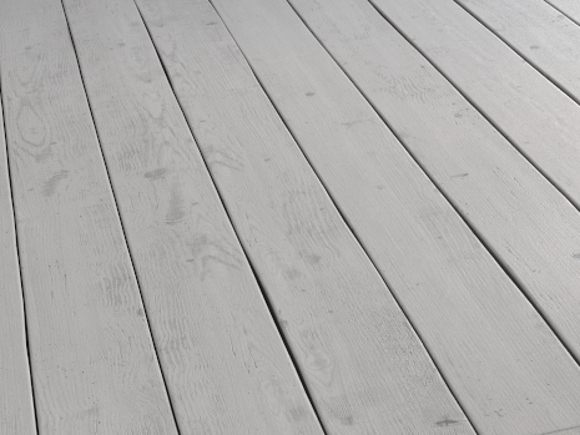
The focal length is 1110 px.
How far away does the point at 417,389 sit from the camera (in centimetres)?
143

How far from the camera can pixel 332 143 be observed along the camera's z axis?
2.00 metres

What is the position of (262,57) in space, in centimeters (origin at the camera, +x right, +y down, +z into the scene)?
(-6, -34, 234)

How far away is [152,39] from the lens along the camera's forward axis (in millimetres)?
2464

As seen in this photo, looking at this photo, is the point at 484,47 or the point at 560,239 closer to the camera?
the point at 560,239

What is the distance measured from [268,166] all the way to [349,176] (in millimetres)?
147

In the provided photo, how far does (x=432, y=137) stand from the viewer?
6.56 feet

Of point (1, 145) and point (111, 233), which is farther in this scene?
point (1, 145)

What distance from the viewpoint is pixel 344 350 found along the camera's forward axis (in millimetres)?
1502

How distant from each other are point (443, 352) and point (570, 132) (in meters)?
0.66

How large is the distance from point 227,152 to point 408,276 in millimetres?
495

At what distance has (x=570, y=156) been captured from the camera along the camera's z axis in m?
1.91

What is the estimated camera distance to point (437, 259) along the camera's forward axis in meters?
1.67

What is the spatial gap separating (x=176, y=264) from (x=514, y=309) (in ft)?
1.65

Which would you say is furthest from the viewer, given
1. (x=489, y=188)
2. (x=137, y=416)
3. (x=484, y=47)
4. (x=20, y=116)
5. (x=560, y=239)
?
(x=484, y=47)

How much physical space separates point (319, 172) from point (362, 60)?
476mm

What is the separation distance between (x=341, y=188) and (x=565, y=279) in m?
0.42

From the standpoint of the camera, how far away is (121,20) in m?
2.57

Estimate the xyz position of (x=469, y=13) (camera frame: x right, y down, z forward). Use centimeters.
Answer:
(40, -46, 249)

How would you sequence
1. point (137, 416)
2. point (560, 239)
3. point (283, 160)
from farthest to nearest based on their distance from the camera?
point (283, 160) → point (560, 239) → point (137, 416)

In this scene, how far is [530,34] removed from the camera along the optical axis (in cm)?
236

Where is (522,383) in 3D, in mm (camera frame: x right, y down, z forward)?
(291, 208, 1433)

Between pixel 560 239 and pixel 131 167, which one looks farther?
pixel 131 167
